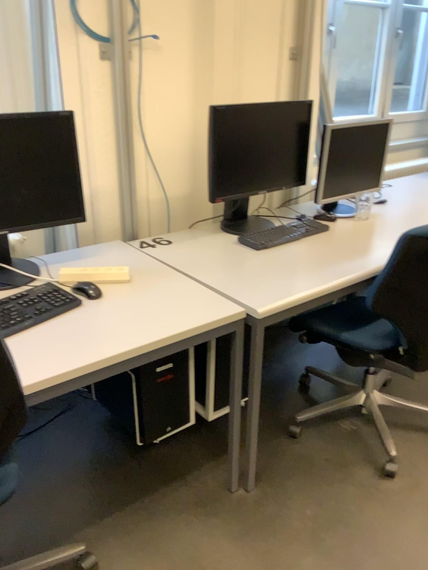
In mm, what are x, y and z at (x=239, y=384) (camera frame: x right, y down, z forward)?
(95, 371, 2029)

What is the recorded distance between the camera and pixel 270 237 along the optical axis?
7.43ft

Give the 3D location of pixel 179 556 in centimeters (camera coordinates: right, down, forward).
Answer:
(-11, 85, 169)

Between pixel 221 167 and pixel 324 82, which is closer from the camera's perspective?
pixel 221 167

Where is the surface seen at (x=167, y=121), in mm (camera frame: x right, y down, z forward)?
(-196, -685, 2302)

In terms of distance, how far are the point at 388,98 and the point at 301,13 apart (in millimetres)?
1672

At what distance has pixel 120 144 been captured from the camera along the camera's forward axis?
84.8 inches

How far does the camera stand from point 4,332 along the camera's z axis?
148cm

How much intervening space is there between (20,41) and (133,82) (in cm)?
62

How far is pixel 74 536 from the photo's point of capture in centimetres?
176

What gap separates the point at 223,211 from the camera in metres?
2.34

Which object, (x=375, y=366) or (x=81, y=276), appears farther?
(x=375, y=366)

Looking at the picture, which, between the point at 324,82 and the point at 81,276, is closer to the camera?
the point at 81,276

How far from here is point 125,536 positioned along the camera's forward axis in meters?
1.76

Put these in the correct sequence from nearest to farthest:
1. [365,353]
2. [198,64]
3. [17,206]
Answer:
[17,206] < [365,353] < [198,64]

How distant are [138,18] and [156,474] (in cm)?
171

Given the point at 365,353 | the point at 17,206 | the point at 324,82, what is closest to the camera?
the point at 17,206

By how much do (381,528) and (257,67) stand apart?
6.42 ft

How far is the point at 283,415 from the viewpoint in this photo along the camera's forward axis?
2.34 metres

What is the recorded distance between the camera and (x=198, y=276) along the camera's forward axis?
1908mm

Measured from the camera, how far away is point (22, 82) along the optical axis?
2.47 m

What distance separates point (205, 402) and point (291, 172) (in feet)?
3.48

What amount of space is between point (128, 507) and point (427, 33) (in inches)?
152
